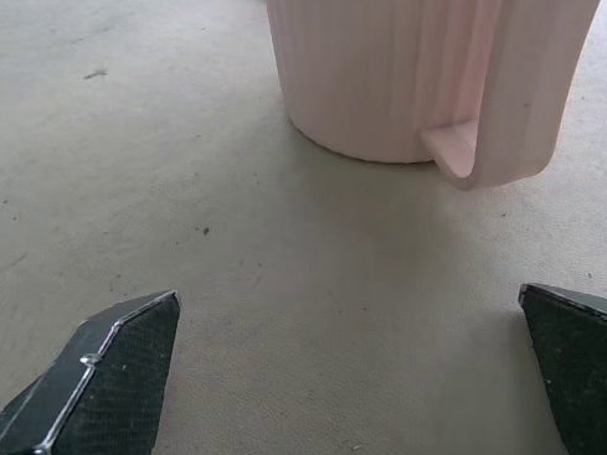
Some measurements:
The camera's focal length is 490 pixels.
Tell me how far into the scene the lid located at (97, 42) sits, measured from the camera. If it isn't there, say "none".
none
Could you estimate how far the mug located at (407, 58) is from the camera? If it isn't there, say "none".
11.3 cm.
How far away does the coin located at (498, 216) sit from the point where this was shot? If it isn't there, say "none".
none
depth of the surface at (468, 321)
10.4 cm.
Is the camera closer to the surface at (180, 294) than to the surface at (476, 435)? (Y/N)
N.
